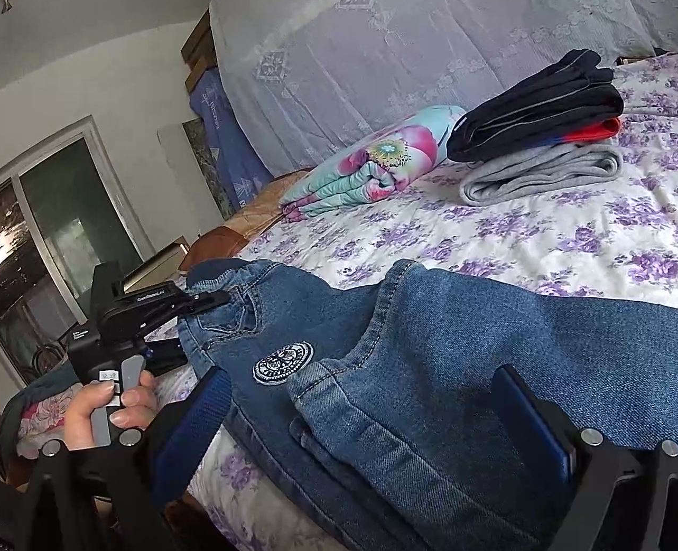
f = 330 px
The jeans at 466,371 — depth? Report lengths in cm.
That's 13.0 centimetres.
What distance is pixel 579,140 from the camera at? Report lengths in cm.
Maybe 29.5 centimetres.
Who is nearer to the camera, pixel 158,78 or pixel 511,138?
That would be pixel 511,138.
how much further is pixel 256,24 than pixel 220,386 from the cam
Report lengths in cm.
Just about 90.2 centimetres.
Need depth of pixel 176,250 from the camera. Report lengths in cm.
Depth: 168.0 centimetres.
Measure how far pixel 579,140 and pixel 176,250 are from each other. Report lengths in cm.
approx 184.3 centimetres
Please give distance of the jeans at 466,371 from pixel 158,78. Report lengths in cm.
About 236.3 centimetres apart.
